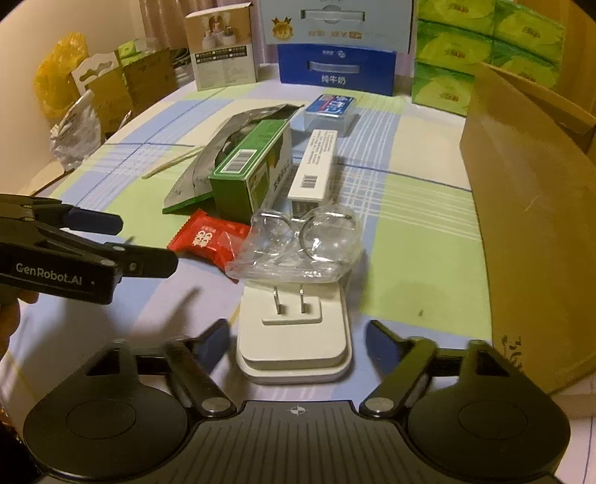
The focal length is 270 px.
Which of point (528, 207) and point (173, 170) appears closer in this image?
point (528, 207)

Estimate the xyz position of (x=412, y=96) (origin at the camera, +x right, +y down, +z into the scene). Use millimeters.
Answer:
(201, -281, 395)

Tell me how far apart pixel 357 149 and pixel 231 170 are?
0.175 metres

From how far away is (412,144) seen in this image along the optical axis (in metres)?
0.311

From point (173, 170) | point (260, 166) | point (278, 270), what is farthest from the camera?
point (173, 170)

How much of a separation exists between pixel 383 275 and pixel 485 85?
228mm

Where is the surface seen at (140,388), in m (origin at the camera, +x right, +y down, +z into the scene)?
(-0.039, 0.032, 0.056)

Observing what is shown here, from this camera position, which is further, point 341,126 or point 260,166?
point 341,126

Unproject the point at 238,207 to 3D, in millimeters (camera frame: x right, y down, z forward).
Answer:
(-44, -38, 203)

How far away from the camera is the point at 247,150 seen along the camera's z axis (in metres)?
0.211

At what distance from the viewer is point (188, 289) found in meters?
0.192

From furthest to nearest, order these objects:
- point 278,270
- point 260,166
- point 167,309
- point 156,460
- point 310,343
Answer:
point 260,166, point 167,309, point 278,270, point 310,343, point 156,460

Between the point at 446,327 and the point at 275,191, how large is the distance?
0.178m

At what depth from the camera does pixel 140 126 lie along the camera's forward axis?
414mm

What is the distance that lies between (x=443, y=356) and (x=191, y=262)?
18.6 cm

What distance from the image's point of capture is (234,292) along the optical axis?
0.190 metres

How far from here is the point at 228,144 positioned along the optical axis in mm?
221

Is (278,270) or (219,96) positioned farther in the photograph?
(219,96)

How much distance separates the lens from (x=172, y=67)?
106.6 cm

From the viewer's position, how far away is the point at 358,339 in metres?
0.164

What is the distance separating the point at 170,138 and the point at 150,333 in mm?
314

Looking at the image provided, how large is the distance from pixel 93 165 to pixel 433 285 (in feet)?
1.612

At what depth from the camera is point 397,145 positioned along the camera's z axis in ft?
1.020
